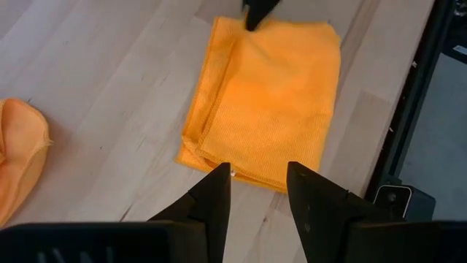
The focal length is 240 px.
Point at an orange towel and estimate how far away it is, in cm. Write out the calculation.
Location: (258, 120)
Opposite edges: (242, 180), (284, 22)
Size in the image = √((284 - 242)² + (180 - 22)²) = 163 px
Actual size ≈ 19.1 cm
Distance = focal length × actual size / size in the image = 240 × 19.1 / 163 = 28.1 cm
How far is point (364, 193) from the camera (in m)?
0.28
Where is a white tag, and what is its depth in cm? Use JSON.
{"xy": [456, 48], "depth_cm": 48.0}
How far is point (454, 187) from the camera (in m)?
0.28
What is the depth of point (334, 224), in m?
0.06
